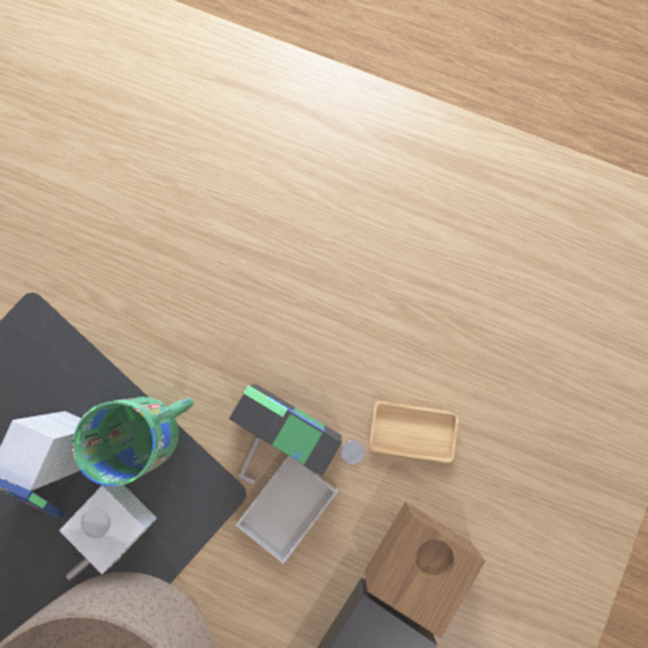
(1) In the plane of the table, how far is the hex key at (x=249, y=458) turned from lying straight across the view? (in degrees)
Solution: 66
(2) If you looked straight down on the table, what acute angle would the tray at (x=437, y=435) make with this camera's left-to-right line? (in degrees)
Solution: 8
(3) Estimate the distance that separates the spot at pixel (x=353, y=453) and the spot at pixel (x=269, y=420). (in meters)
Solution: 0.107
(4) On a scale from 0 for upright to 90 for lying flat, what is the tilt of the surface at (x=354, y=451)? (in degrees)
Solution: 90
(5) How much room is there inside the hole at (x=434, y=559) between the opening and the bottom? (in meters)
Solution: 0.009
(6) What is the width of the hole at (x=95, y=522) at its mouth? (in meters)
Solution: 0.031
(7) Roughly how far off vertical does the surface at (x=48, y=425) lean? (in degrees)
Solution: 0
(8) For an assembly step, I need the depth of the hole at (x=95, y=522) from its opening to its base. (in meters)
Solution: 0.008
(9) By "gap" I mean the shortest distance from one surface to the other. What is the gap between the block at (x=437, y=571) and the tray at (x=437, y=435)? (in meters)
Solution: 0.048
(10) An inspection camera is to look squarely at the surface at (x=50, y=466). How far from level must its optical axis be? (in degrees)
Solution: 0
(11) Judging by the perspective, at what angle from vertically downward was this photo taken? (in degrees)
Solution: 5
